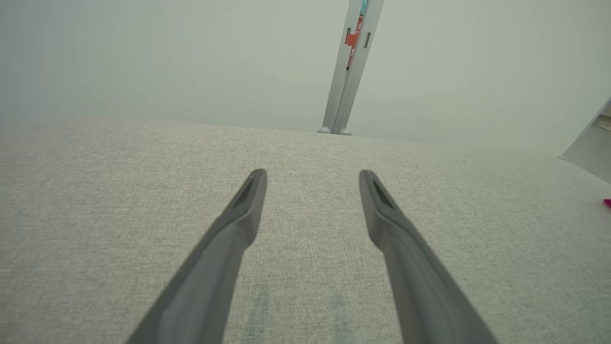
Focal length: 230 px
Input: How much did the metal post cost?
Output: I can't tell its price from a photo.
Input: For this image, is the grey post at [348, 71] less than 10in away from the camera? Answer yes or no.
Output: no
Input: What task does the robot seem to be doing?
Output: Unclear; the gripper is open and empty.
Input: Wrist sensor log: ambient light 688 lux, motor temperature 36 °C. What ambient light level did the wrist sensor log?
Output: The ambient light level was 688 lux.
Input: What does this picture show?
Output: Two grey gripper fingers reach over a pale, speckled flat surface, with a metal post standing at its far edge against a plain light background.
